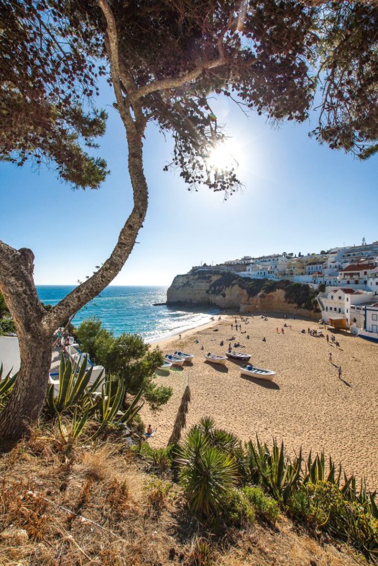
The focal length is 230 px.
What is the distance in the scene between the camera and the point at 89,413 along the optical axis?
4.40 metres

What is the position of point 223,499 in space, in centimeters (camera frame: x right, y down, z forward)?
(48, 298, 322)

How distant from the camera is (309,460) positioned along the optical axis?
15.9 feet

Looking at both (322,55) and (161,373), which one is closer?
(322,55)

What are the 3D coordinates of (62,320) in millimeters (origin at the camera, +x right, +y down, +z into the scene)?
(-1675, 496, 3107)

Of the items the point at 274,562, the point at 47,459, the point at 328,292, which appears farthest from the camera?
the point at 328,292

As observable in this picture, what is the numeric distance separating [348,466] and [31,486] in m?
11.1

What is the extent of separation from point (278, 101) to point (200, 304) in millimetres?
71843

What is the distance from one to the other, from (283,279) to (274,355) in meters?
41.5

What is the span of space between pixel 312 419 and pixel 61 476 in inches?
527

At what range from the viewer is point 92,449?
3525 mm

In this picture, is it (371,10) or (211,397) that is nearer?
(371,10)

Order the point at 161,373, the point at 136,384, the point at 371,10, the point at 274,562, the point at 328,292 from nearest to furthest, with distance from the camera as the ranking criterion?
the point at 274,562, the point at 371,10, the point at 136,384, the point at 161,373, the point at 328,292

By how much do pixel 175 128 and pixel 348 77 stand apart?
11.3ft

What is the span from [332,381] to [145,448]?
17.6 metres

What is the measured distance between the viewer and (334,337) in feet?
92.8

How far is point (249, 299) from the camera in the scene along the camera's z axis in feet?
192

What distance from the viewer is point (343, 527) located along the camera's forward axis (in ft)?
12.0

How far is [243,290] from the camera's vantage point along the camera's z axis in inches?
2419

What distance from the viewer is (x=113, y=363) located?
10.8m

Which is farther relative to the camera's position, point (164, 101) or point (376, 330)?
point (376, 330)

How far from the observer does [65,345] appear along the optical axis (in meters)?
13.1

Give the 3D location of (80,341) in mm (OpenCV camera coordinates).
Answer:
(-7323, 3942, 15805)
